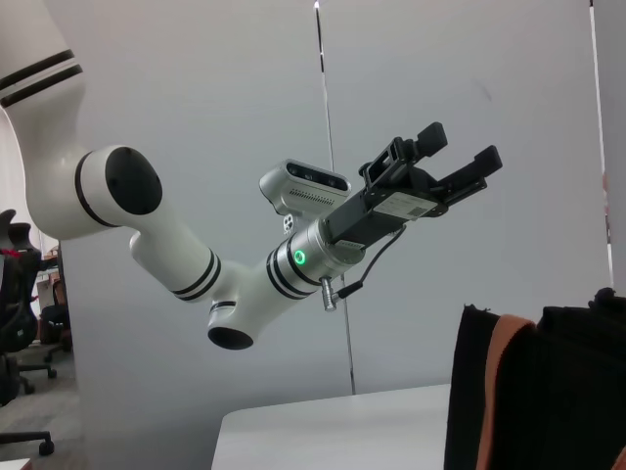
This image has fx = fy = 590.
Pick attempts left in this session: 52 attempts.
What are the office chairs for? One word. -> Sitting
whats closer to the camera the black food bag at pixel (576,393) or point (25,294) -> the black food bag at pixel (576,393)
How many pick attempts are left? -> There are 52 attempts left.
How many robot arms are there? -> One robot arm
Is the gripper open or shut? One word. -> Open
